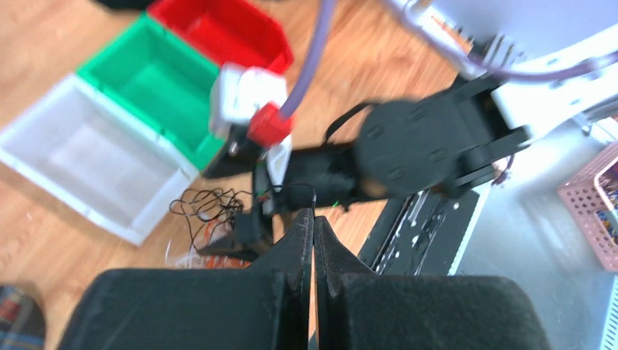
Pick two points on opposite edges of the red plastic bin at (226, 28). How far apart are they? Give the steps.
True size ≈ 17.8 cm
Opposite edges: (158, 21), (286, 40)
Size in pixels = sqrt((286 - 158)^2 + (40 - 21)^2) = 129 px
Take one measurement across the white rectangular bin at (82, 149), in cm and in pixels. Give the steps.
True size ≈ 12.2 cm
Opposite edges: (64, 202), (128, 112)
Size in pixels = sqrt((128 - 64)^2 + (202 - 112)^2) = 110 px
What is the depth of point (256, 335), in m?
0.032
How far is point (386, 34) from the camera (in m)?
0.628
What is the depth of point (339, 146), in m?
0.260
